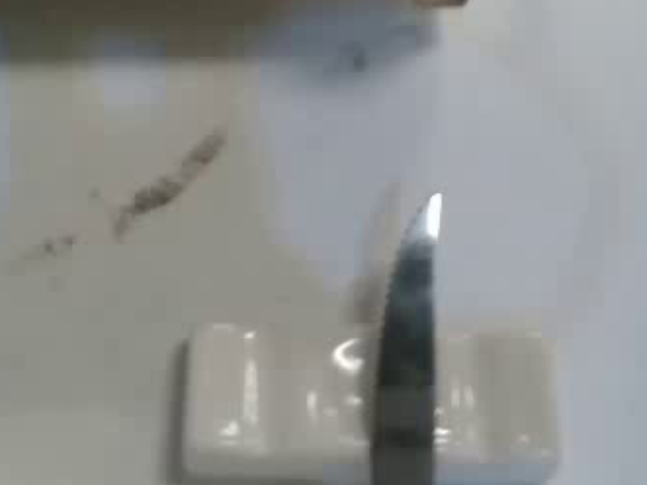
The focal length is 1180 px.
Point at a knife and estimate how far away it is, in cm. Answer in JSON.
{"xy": [401, 425], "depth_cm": 31.8}
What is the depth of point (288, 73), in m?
0.374
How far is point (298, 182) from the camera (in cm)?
36.3
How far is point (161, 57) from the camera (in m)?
0.373
